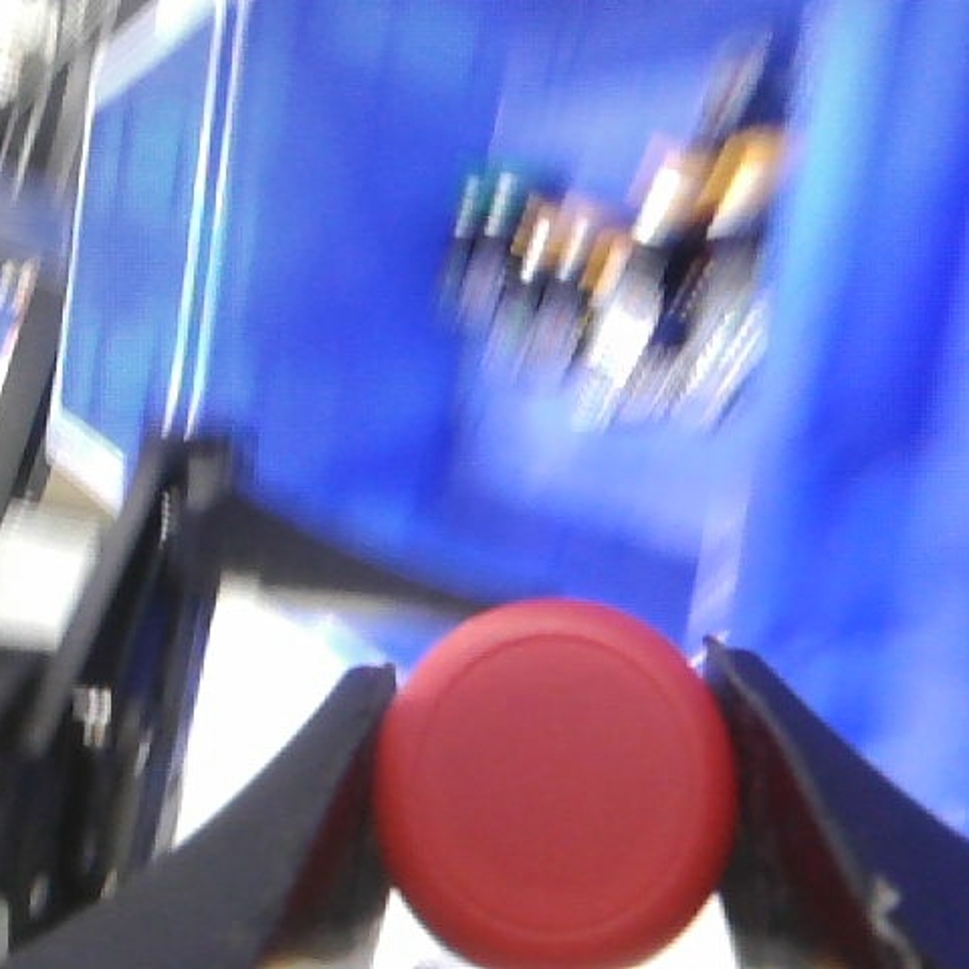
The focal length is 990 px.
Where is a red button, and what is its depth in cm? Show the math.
Position in the image: (554, 792)
Opposite edges: (376, 784), (733, 784)
Apparent span = 733 - 376 = 357 px
Real span ≈ 3.5 cm
Depth = focal length × real span / apparent span = 990 × 3.5 / 357 = 9.7 cm
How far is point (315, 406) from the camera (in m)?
0.593
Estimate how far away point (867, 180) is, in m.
0.212
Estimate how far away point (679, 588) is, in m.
0.461
